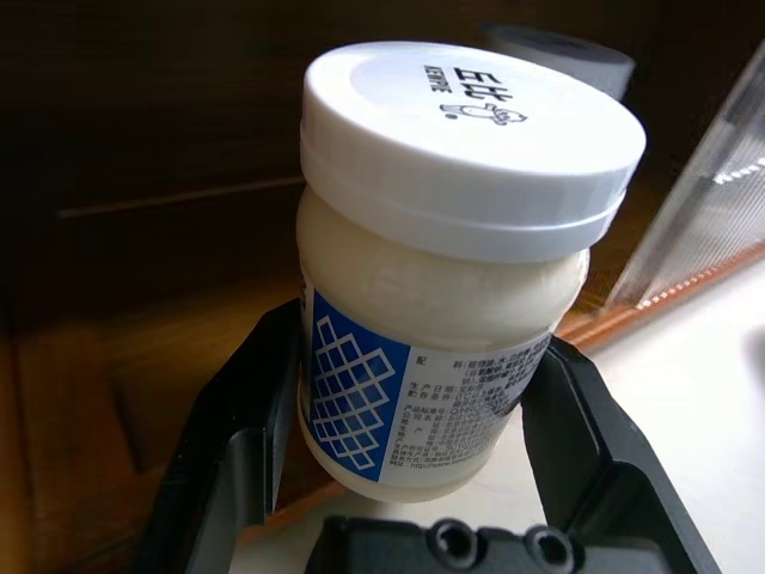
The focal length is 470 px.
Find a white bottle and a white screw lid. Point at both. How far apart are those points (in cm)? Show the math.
White bottle: pixel (469, 172), depth ≈ 5.5 cm
White screw lid: pixel (458, 152), depth ≈ 5.6 cm
Offset in the image plane ≈ 0.3 cm
Depth offset = 5.6 - 5.5 = 0.1 cm
Total distance = √(offset in the image plane² + depth offset²) = √(0.3² + 0.1²) = 0.3 cm
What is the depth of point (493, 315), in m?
0.068
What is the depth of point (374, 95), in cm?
6.7
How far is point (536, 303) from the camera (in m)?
0.070
